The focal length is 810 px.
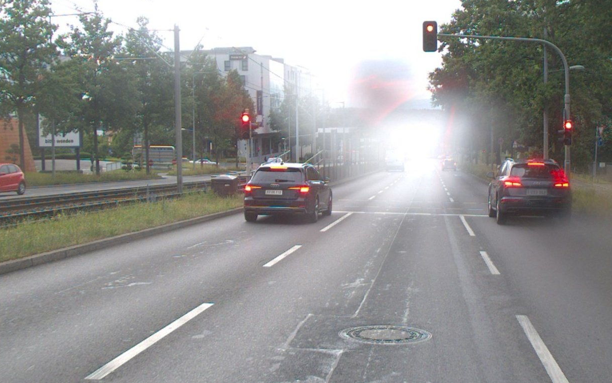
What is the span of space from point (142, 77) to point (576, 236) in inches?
2436

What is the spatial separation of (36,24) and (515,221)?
127 ft

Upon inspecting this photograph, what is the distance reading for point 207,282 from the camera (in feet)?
33.4

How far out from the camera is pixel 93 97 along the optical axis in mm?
62257

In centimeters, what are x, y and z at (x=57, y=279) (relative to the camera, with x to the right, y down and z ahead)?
(-307, 104, 1030)

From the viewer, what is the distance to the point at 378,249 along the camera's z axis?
14.1 meters

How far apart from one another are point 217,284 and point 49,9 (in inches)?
1898

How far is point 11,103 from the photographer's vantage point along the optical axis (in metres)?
51.4

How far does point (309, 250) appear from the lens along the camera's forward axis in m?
13.8

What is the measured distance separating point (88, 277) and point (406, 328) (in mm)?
4715

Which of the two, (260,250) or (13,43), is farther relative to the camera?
(13,43)

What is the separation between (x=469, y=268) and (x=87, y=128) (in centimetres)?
5454

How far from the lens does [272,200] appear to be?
19382 millimetres

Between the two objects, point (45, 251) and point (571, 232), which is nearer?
point (45, 251)

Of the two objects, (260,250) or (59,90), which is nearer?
(260,250)

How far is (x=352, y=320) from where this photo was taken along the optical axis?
7926mm

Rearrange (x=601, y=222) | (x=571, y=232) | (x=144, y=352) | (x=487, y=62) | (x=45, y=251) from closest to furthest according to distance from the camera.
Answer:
1. (x=144, y=352)
2. (x=45, y=251)
3. (x=571, y=232)
4. (x=601, y=222)
5. (x=487, y=62)

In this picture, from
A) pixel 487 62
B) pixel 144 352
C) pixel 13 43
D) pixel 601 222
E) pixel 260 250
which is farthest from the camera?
pixel 13 43

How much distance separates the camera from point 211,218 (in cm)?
2032

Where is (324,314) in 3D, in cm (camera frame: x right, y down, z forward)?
(19, 119, 823)

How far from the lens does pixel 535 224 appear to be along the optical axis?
1993 cm

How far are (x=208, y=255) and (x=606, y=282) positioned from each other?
6.06 meters

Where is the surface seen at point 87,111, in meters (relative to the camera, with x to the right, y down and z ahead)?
(-16.67, -5.85, 63.06)
